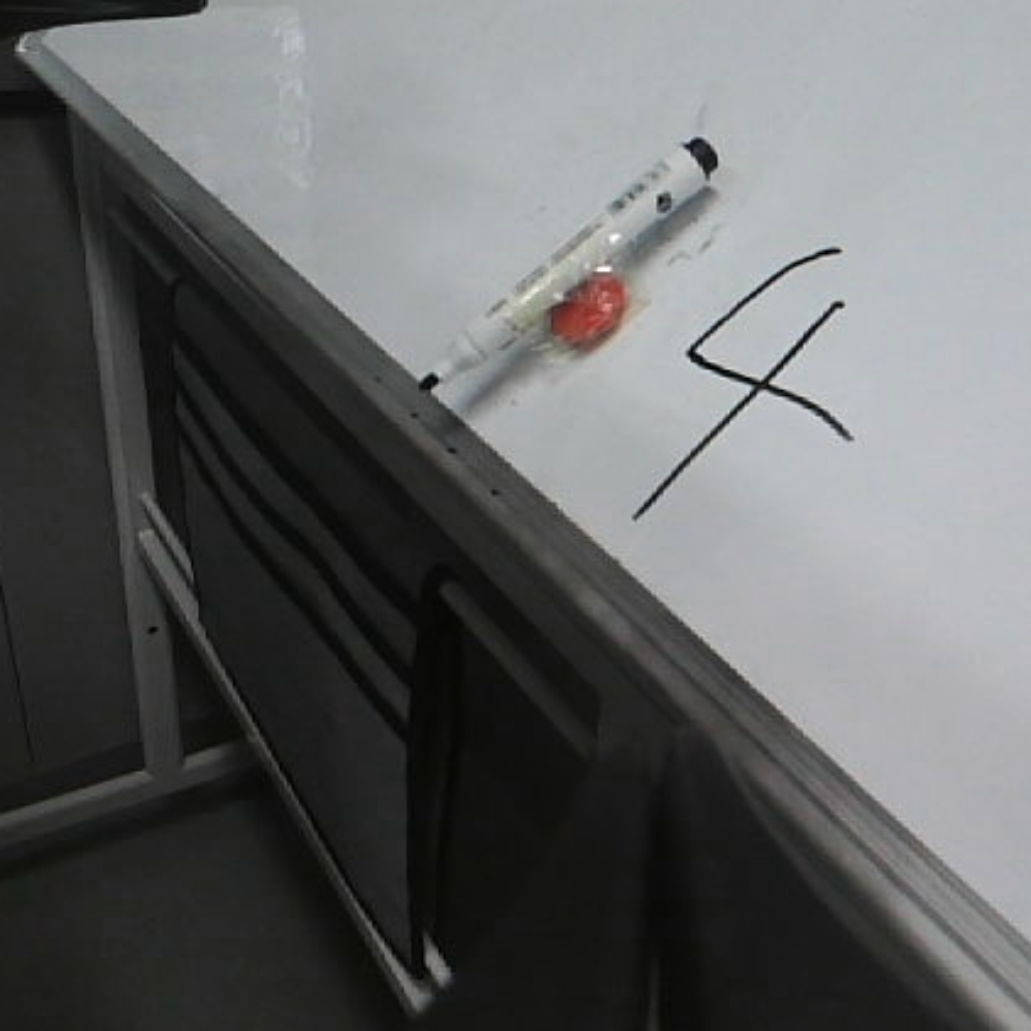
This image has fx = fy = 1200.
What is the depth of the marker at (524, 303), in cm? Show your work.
Real size ≈ 13.0 cm
Edges: (422, 388), (711, 150)
Size in the image = √((711 - 422)² + (388 - 150)²) = 374 px
Depth = focal length × real size / size in the image = 1200 × 13.0 / 374 = 41.7 cm
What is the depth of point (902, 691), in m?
0.301
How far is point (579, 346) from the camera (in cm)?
42.4
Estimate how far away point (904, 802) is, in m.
0.288
